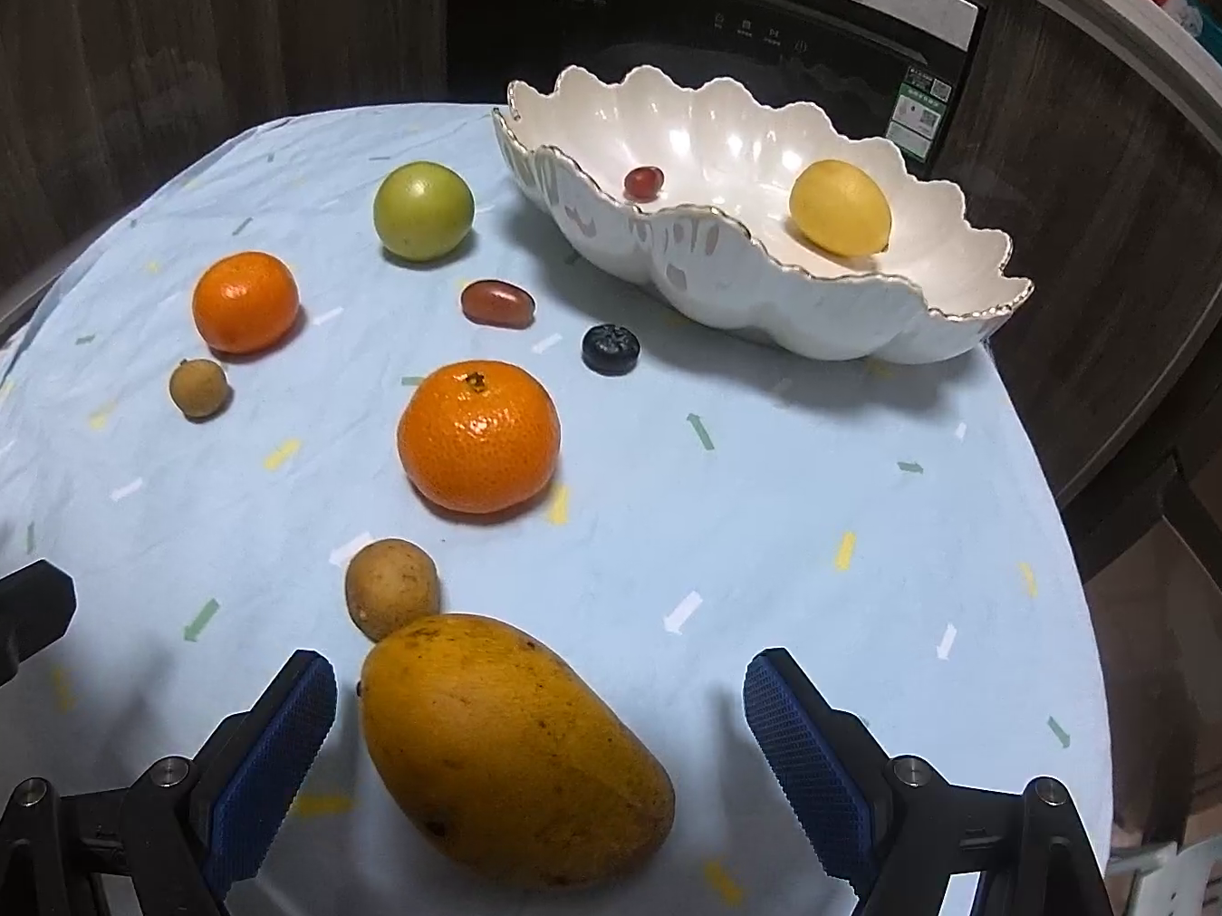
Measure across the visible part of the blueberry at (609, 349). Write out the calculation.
Real size ≈ 2.2 cm
Edges: (583, 343), (638, 357)
Size in the image = sqrt((638 - 583)^2 + (357 - 343)^2) = 57 px
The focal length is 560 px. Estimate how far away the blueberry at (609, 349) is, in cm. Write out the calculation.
Depth = focal length * real size / size in the image = 560 * 2.2 / 57 = 21.6 cm
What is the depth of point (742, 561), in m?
0.162
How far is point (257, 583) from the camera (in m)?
0.149
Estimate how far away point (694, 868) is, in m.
0.110
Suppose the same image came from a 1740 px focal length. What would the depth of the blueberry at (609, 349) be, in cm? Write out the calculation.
Depth = focal length * real size / size in the image = 1740 * 2.2 / 57 = 67.2 cm
